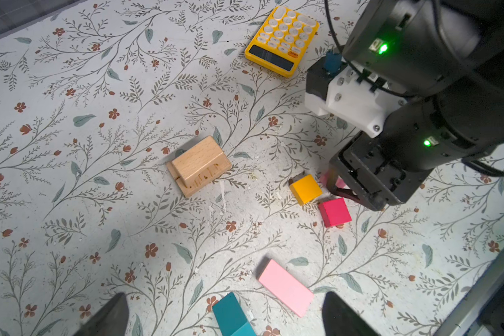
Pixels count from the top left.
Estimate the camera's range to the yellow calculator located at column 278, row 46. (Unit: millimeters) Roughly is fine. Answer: About 374 millimetres
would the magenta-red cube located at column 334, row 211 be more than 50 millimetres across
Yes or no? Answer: No
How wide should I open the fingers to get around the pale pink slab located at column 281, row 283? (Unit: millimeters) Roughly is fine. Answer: About 29 millimetres
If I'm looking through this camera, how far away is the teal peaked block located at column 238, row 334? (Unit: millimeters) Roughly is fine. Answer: About 235 millimetres
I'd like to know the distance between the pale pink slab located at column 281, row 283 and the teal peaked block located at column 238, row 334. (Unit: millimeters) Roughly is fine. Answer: About 69 millimetres
